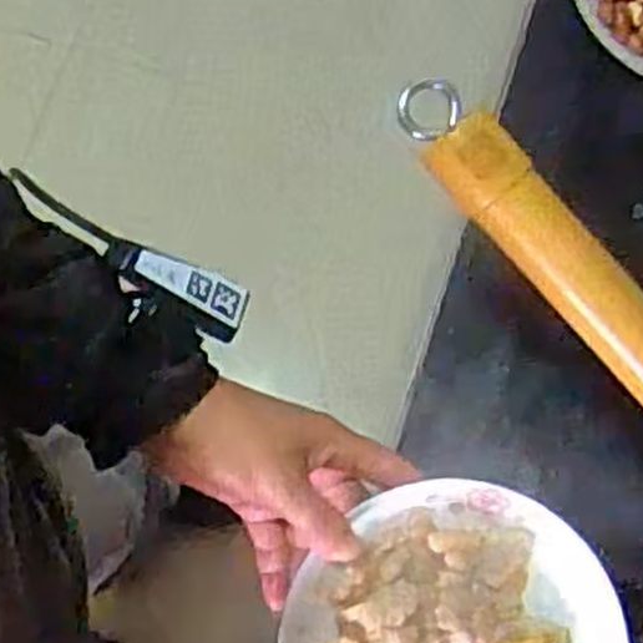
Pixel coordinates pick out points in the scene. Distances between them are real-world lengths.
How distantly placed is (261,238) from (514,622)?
132.0cm

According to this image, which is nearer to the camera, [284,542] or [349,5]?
[284,542]

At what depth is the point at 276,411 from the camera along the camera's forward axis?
19.95 inches

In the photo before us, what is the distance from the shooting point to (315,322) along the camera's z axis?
1.788 metres

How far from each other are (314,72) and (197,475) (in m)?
1.336

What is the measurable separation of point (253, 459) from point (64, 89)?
1.387 metres

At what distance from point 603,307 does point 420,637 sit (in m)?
0.209

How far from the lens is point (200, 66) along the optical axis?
68.27 inches

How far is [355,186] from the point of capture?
176.7 centimetres

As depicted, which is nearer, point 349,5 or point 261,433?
point 261,433

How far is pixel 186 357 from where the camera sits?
480mm

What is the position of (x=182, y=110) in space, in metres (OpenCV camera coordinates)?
(-0.248, -0.377, 1.751)

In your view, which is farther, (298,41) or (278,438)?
(298,41)

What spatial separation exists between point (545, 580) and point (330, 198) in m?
1.299

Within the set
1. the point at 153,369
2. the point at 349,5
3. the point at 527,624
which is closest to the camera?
the point at 153,369

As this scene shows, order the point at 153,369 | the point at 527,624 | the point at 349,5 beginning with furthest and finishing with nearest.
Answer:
1. the point at 349,5
2. the point at 527,624
3. the point at 153,369

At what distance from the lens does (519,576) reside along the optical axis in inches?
20.80

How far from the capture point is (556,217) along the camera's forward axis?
407 mm

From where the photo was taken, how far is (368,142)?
174.4 cm

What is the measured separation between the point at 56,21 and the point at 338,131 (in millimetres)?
523

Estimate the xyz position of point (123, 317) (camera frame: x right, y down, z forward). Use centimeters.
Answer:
(-9.3, -0.2, 46.7)

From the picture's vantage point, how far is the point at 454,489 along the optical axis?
52.5 cm

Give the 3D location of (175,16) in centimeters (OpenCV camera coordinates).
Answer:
(-25.4, -52.8, 169.6)
